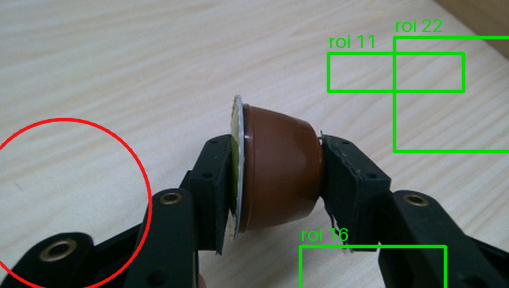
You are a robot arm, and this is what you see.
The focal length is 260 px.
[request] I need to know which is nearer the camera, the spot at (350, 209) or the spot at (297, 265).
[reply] the spot at (350, 209)
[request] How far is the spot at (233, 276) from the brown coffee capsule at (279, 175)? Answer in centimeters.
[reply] 6.3cm
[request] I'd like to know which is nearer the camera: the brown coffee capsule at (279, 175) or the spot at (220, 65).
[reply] the brown coffee capsule at (279, 175)
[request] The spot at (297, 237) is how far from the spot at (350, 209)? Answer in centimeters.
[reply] 5.8cm
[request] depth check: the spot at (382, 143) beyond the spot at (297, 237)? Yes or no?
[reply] yes
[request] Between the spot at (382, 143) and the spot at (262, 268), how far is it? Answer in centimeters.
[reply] 9.9cm
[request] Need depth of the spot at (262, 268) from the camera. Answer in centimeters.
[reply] 12.1cm
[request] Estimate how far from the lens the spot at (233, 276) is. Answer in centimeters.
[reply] 11.9cm
